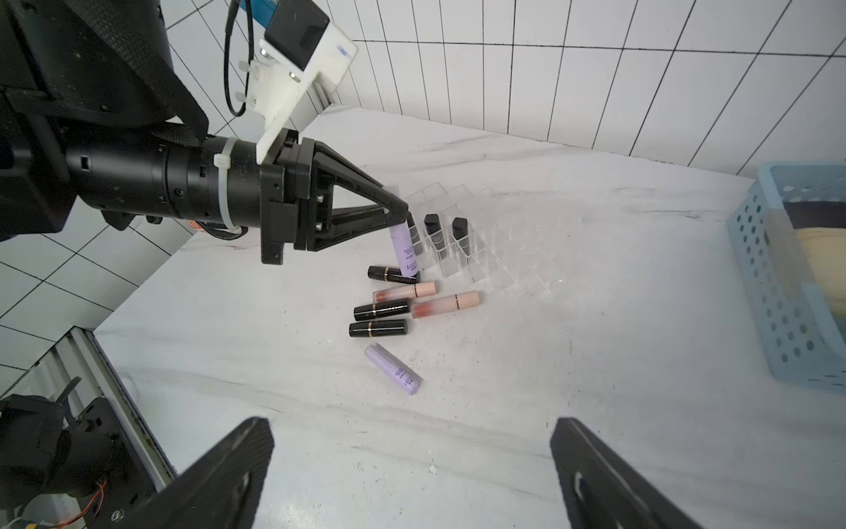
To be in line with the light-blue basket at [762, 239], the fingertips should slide 0.375 meters right.
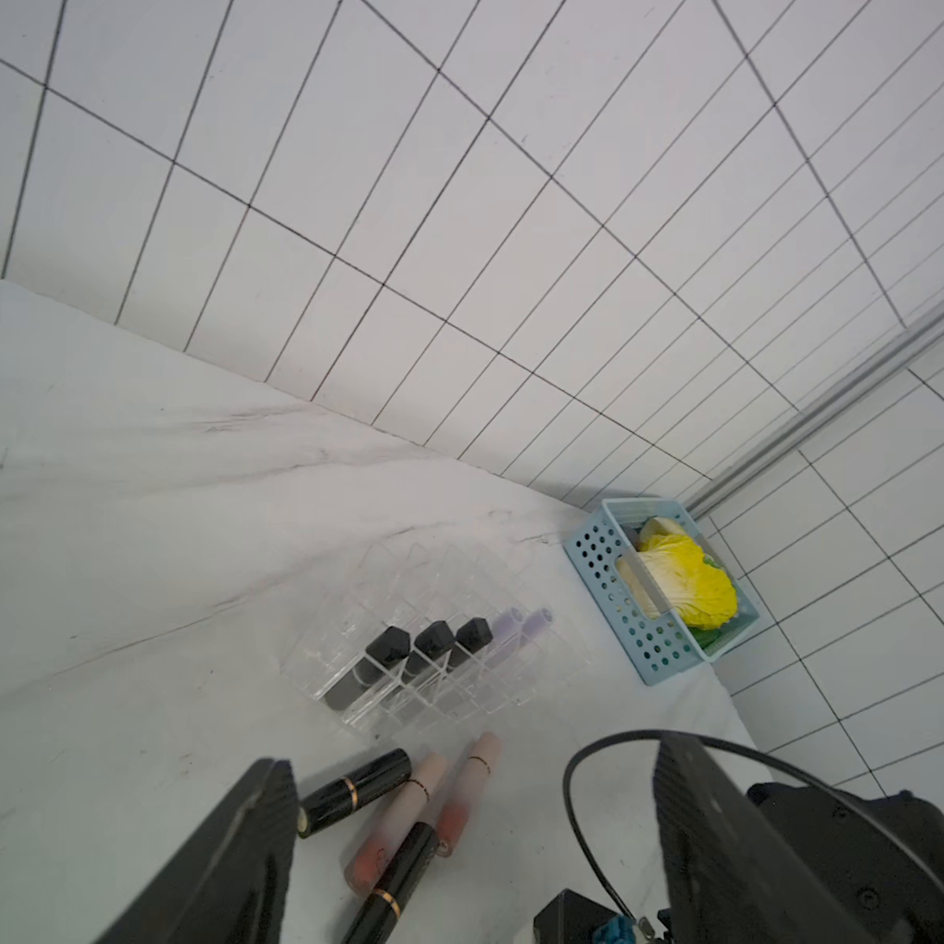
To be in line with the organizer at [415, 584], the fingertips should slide 0.026 meters left.
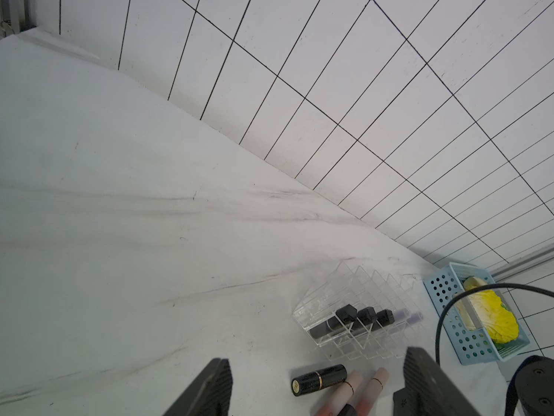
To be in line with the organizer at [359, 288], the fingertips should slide 0.103 meters right.
